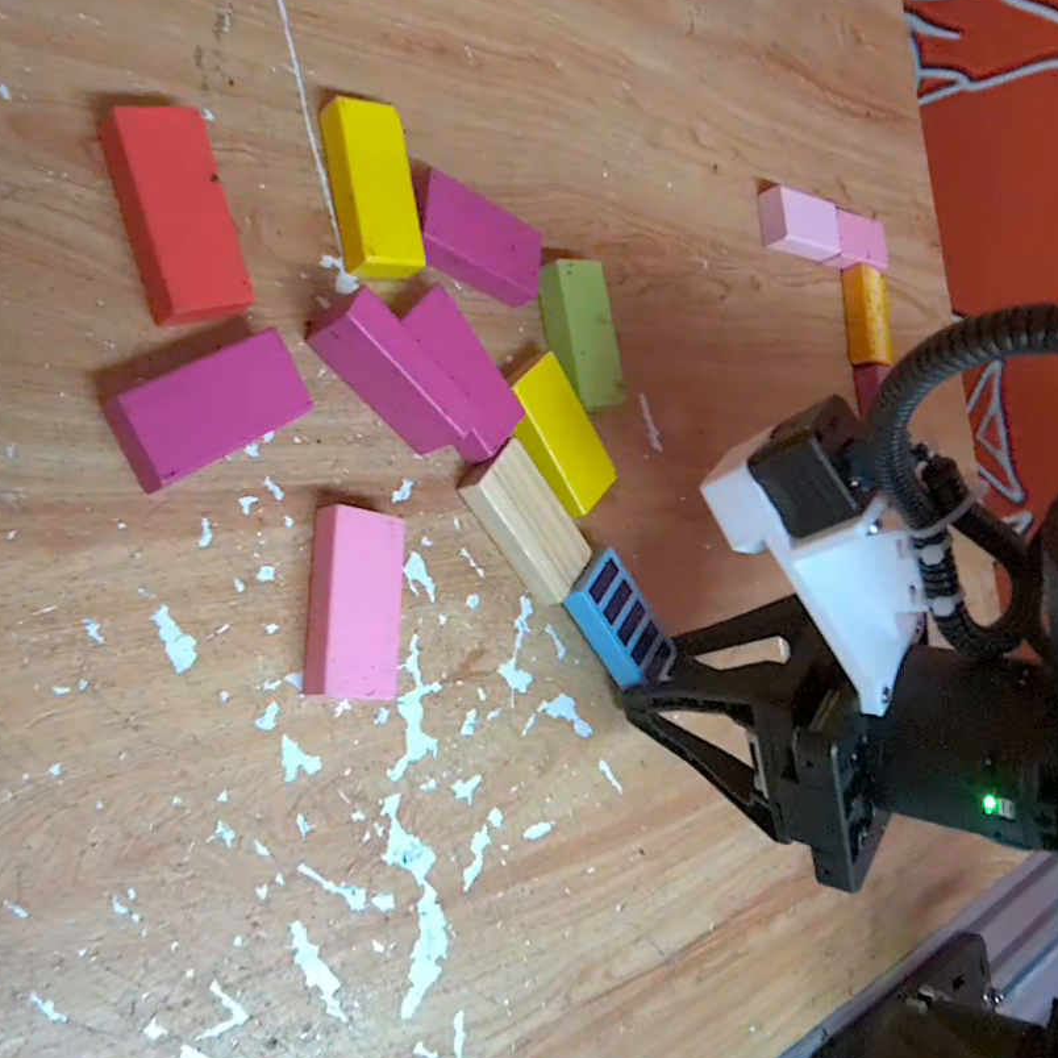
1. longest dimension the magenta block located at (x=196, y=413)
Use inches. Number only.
2.4
